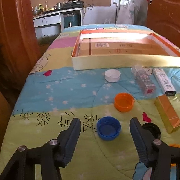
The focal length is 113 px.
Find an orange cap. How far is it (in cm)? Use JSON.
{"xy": [124, 102], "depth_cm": 17.2}
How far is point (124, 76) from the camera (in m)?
0.228
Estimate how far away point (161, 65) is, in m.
0.255
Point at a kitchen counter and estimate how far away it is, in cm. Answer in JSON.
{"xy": [55, 12], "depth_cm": 123.3}
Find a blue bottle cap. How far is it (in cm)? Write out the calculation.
Pixel: (108, 128)
Endpoints: (96, 128), (121, 128)
Size in pixels = 121 - 96 = 25 px
Physical size ≈ 3.1 cm
Depth = focal length · physical size / size in pixels = 113 · 3.1 / 25 = 14.0 cm
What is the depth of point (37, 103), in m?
0.170
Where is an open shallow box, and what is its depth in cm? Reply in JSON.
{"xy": [129, 62], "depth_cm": 24.5}
